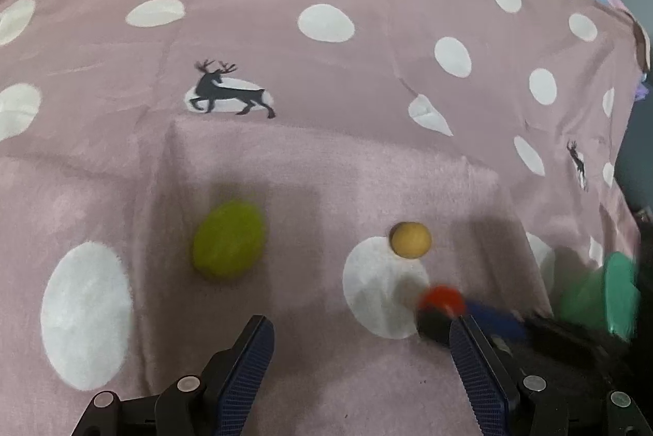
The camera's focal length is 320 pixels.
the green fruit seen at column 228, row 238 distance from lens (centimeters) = 15
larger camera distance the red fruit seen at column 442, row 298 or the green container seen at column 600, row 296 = green container
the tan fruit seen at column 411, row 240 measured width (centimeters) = 3
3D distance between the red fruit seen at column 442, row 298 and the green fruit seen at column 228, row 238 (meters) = 0.12
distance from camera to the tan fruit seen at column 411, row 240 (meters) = 0.21
